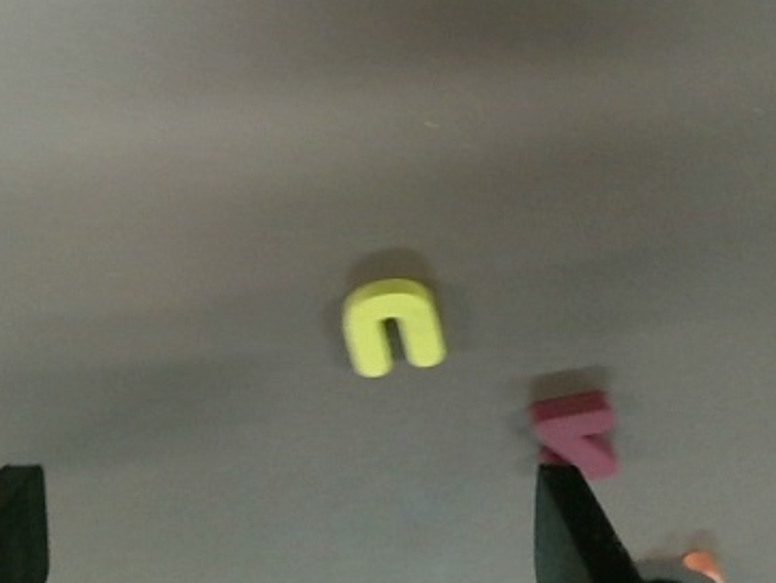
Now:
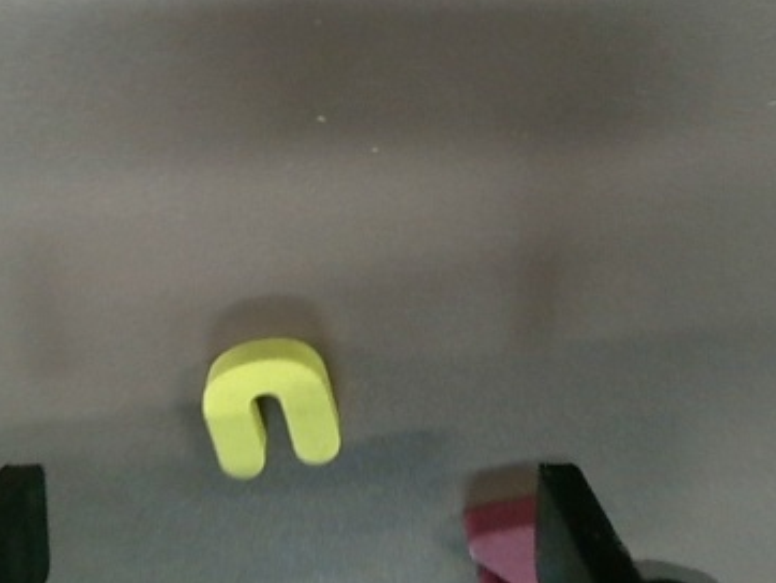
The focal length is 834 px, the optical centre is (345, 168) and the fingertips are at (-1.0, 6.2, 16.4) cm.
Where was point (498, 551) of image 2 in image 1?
[557, 433]
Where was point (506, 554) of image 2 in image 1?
[564, 435]
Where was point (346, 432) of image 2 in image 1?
[449, 343]
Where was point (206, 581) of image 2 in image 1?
[336, 457]
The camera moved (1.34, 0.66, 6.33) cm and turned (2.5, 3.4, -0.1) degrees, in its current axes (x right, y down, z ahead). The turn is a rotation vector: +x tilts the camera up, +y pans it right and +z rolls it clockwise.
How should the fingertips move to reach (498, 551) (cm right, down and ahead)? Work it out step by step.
In image 1: (557, 433)
Lens distortion: small
Without the rotation = (557, 433) rotated by (-2.5, -3.4, 0.1) degrees = (507, 470)
Shift in y = 470 - 551 = -81 px
Pixels from centre = 470 - 168 = 302 px
Depth = (focal length · move down - pixels from centre · move ahead) / shift = (834 · 0.66 - 302 · 6.33) / (-81) = (550.44 - 1911.66) / (-81) = -1361.22 / (-81) = 16.8 cm
Right of the camera = (x - centre x) · depth / focal length = (498 - 345) · 16.8 / 834 = 3.1 cm
Down from the camera = (y - centre y) · depth / focal length = (551 - 168) · 16.8 / 834 = 7.7 cm
From the fingertips = (right, down, depth) - fingertips = (3.1, 7.7, 16.8) - (-1.0, 6.2, 16.4) = (4.1, 1.5, 0.4) cm
Between the fingers? maybe
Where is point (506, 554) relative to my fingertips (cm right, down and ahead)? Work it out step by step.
In image 1: (564, 435)
Lens distortion: small
Without the rotation = (564, 435) rotated by (-2.5, -3.4, 0.1) degrees = (514, 472)
Shift in y = 472 - 554 = -82 px
Pixels from centre = 472 - 168 = 304 px
Depth = (focal length · move down - pixels from centre · move ahead) / shift = (834 · 0.66 - 304 · 6.33) / (-82) = (550.44 - 1924.32) / (-82) = -1373.88 / (-82) = 16.8 cm
Right of the camera = (x - centre x) · depth / focal length = (506 - 345) · 16.8 / 834 = 3.2 cm
Down from the camera = (y - centre y) · depth / focal length = (554 - 168) · 16.8 / 834 = 7.8 cm
From the fingertips = (right, down, depth) - fingertips = (3.2, 7.8, 16.8) - (-1.0, 6.2, 16.4) = (4.2, 1.6, 0.4) cm
Between the fingers? maybe
